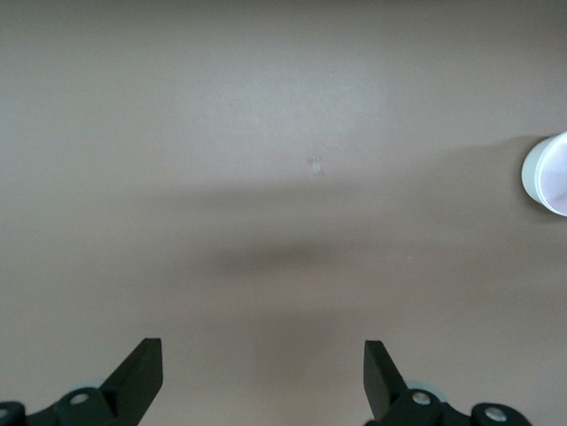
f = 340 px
The spot at pixel (333, 187) appears at a camera distance of 50.1 cm.
The spot at pixel (355, 308) appears at a camera distance of 53.8 cm.
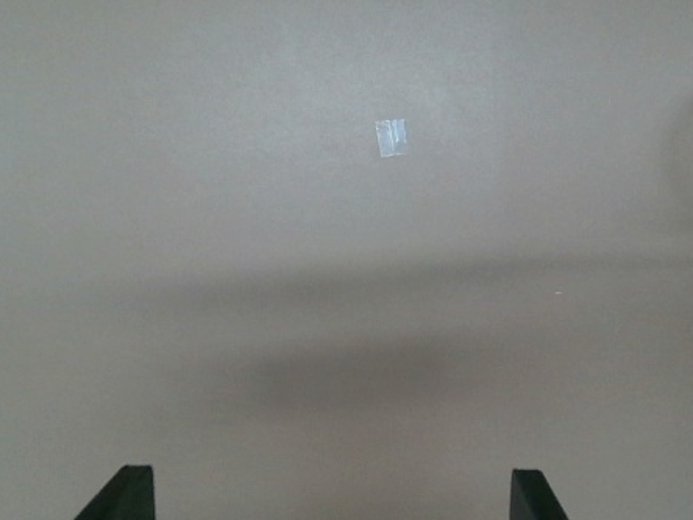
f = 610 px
The spot at pixel (236, 277) appears at a camera distance of 53.4 cm.
The spot at pixel (442, 423) appears at a camera distance of 54.7 cm.
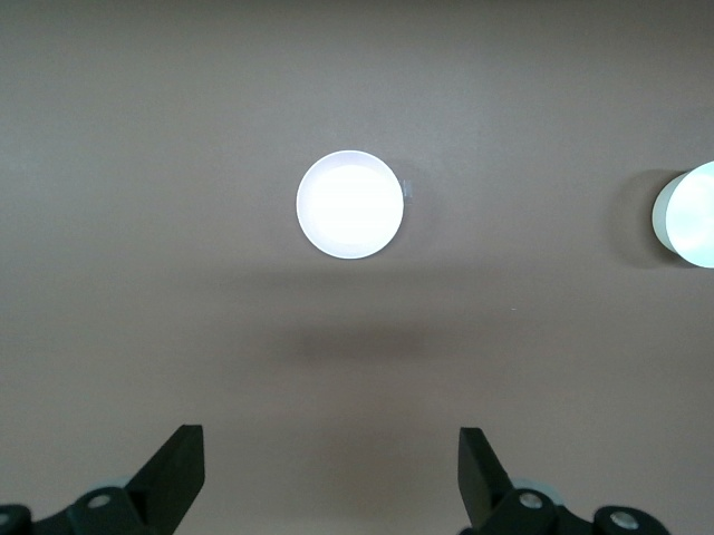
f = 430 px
The spot at pixel (526, 124) appears at a camera distance of 50.3 cm.
The spot at pixel (134, 362) appears at a camera distance of 56.4 cm.
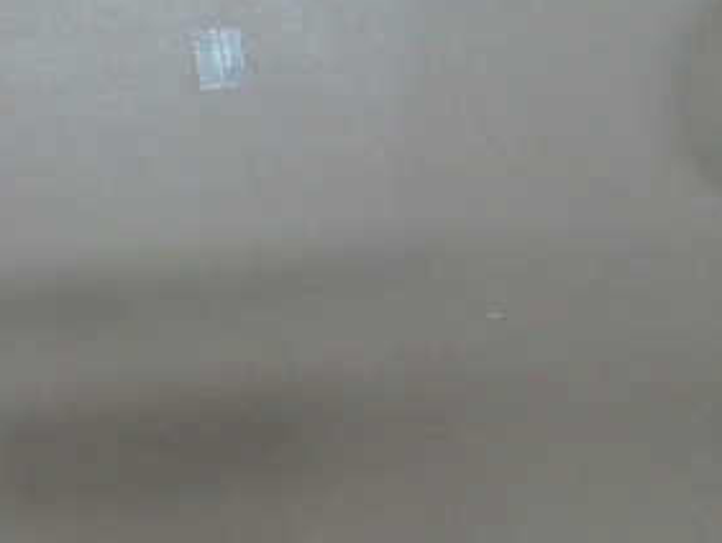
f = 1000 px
The spot at pixel (375, 516) appears at a camera distance of 55.8 cm.
The spot at pixel (126, 226) appears at a camera distance of 50.8 cm.
